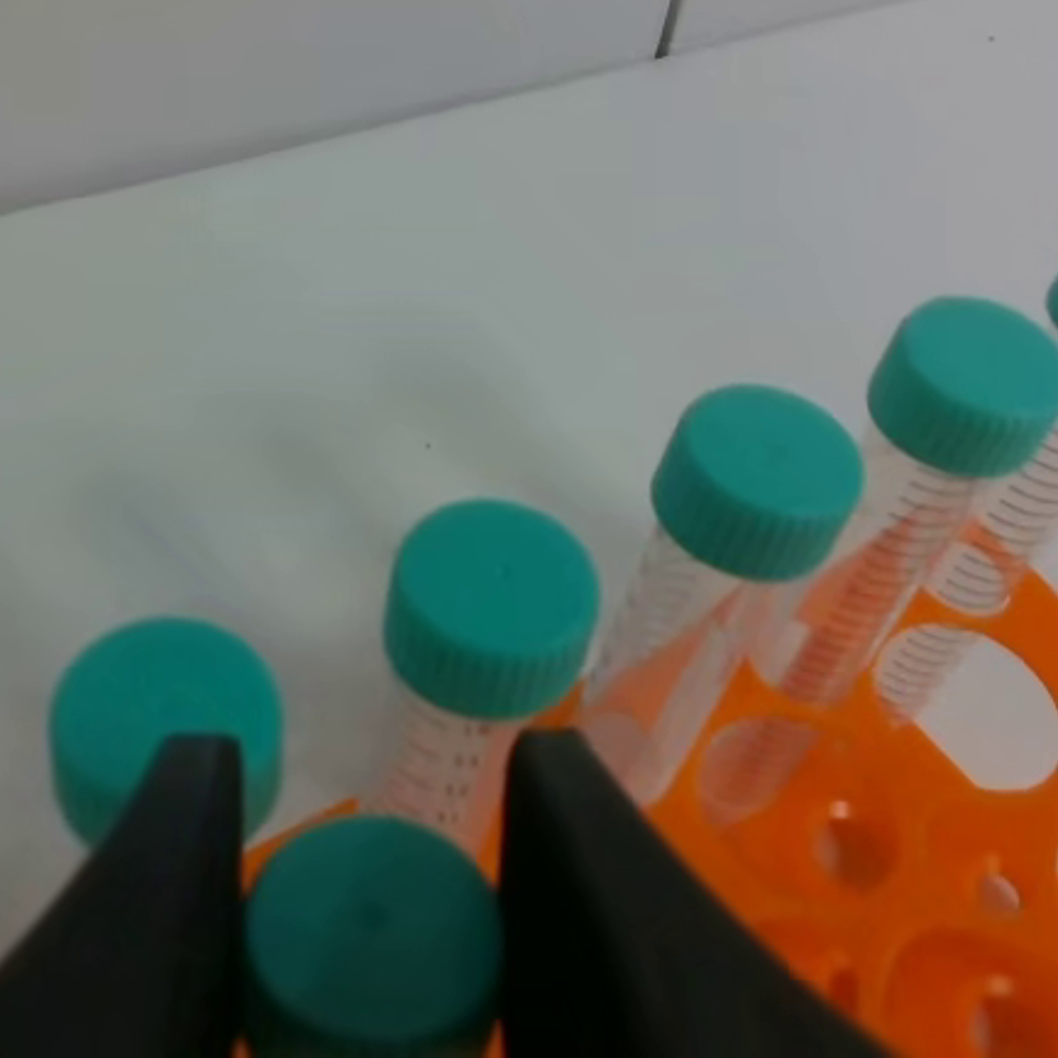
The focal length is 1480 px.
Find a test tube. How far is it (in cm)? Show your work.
Pixel: (370, 939)
Edge pixels: (245, 937), (502, 937)
Apparent span = 502 - 245 = 257 px
Real span: about 1.9 cm
Depth = focal length * real span / apparent span = 1480 * 1.9 / 257 = 10.9 cm
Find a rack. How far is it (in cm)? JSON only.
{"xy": [907, 863], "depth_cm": 23.3}
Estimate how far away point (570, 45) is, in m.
0.433
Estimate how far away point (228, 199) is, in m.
0.387
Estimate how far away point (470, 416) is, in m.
0.337
